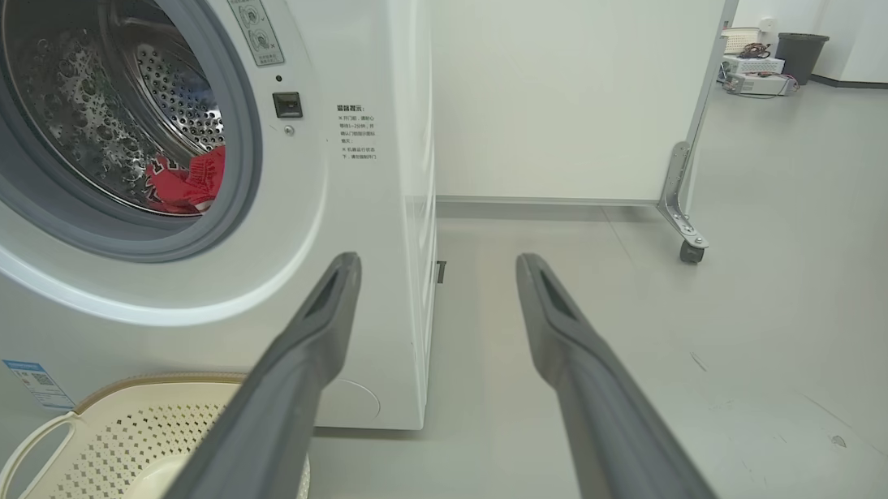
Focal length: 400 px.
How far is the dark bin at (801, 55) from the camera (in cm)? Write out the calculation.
Real size ≈ 22.2 cm
Edges: (778, 45), (815, 62)
Size in pixels = sqrt((815 - 778)^2 + (62 - 45)^2) = 41 px
Depth = focal length * real size / size in pixels = 400 * 22.2 / 41 = 216.6 cm
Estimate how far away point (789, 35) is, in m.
2.165
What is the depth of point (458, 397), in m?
0.600
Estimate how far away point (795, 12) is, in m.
2.231
